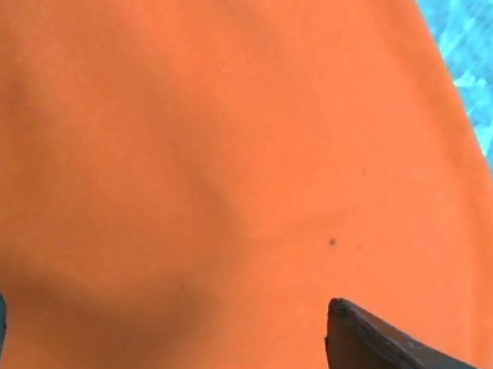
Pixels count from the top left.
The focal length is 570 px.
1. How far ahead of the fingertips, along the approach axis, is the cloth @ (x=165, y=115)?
About 60 millimetres, forward only.
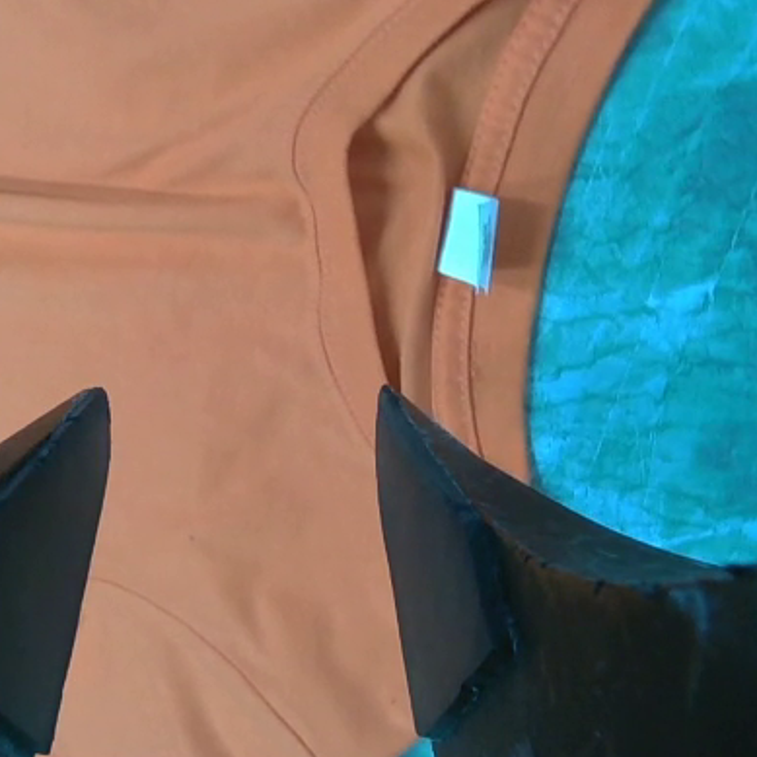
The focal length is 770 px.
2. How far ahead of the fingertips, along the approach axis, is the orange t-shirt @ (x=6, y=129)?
About 188 millimetres, forward only.
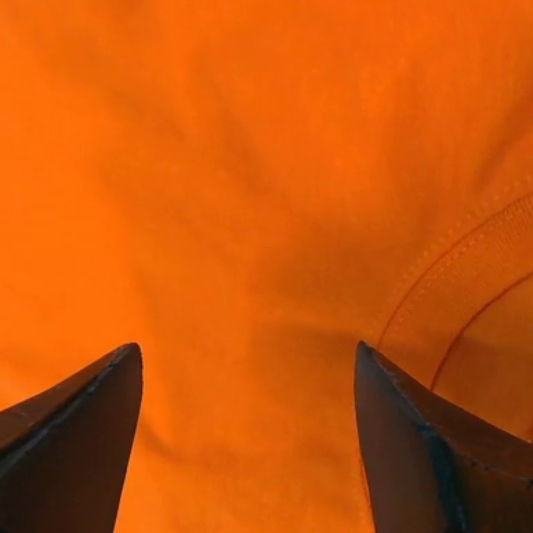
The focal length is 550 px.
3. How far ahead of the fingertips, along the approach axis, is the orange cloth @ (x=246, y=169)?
About 67 millimetres, forward only.
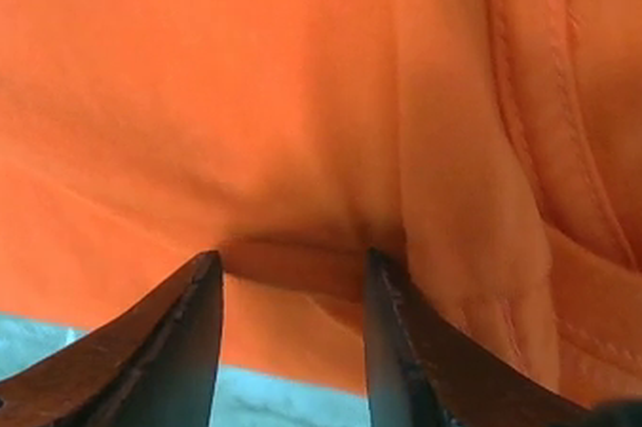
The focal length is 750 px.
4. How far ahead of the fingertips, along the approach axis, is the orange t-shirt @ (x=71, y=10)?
About 34 millimetres, forward only.
